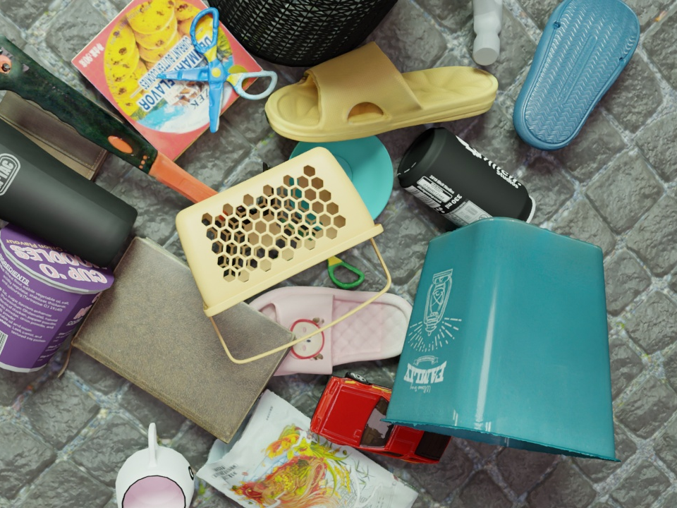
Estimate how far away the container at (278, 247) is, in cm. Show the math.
Opposite edges: (203, 311), (381, 226)
True span parallel to the image plane ~ 19.8 cm
Span in the image = sqrt((381 - 203)**2 + (311 - 226)**2) = 197 px
Focal length ~ 650 px
Depth = focal length * true span / span in the image = 650 * 19.8 / 197 = 65.3 cm
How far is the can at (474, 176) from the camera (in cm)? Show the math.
Opposite edges: (414, 140), (529, 221)
True span parallel to the image plane ~ 16.2 cm
Span in the image = sqrt((529 - 414)**2 + (221 - 140)**2) = 141 px
Depth = focal length * true span / span in the image = 650 * 16.2 / 141 = 74.7 cm
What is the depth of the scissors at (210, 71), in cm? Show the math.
Opposite edges: (194, 15), (269, 95)
True span parallel to the image plane ~ 11.3 cm
Span in the image = sqrt((269 - 194)**2 + (95 - 15)**2) = 110 px
Depth = focal length * true span / span in the image = 650 * 11.3 / 110 = 66.8 cm
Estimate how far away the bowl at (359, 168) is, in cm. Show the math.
Opposite edges: (298, 142), (385, 206)
True span parallel to the image plane ~ 12.3 cm
Span in the image = sqrt((385 - 298)**2 + (206 - 142)**2) = 108 px
Depth = focal length * true span / span in the image = 650 * 12.3 / 108 = 74.0 cm
